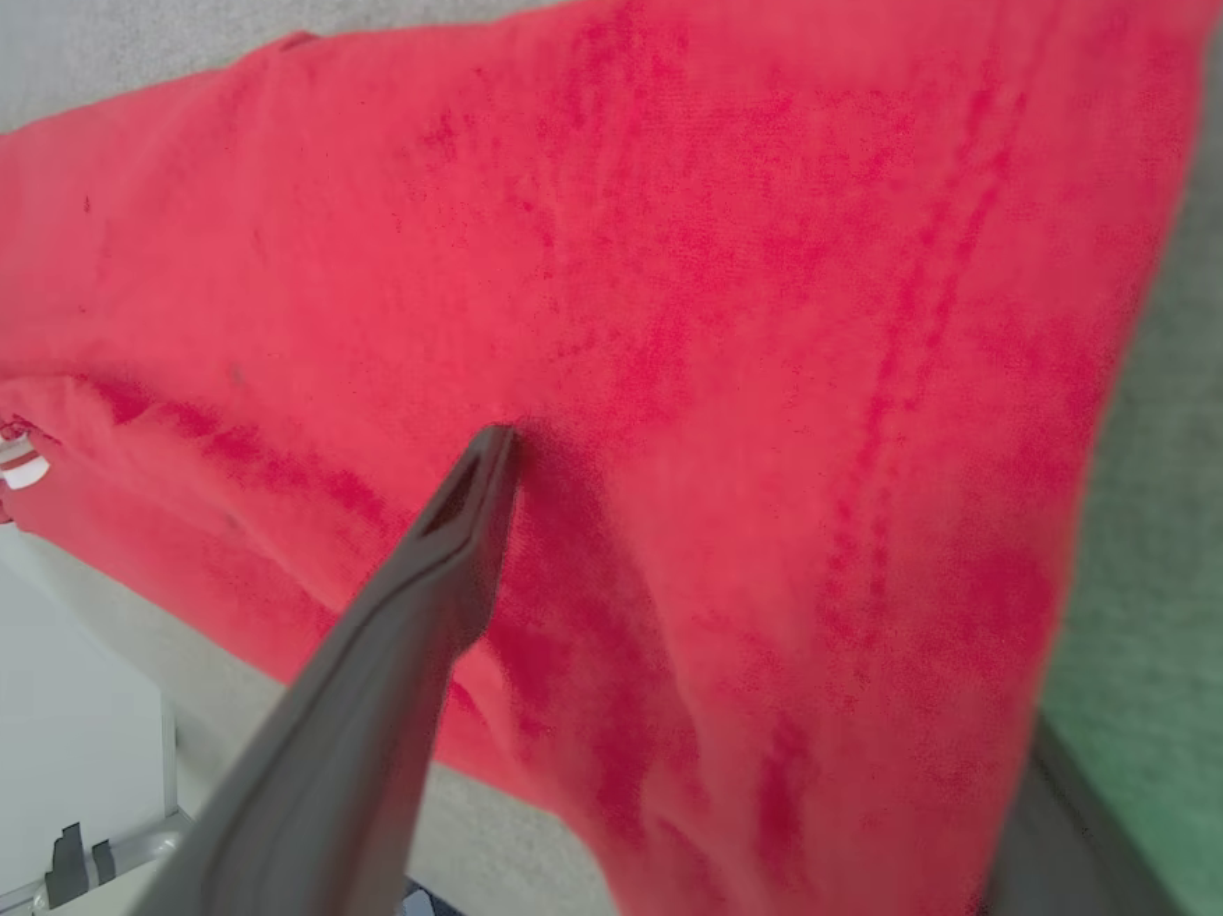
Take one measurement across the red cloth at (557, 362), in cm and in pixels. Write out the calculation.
Physical size ~ 12.6 cm
Edges: (552, 9), (564, 819)
Size in the image = sqrt((564 - 552)**2 + (819 - 9)**2) = 810 px
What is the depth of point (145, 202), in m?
0.168
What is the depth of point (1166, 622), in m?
0.069
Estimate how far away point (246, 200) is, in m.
0.144
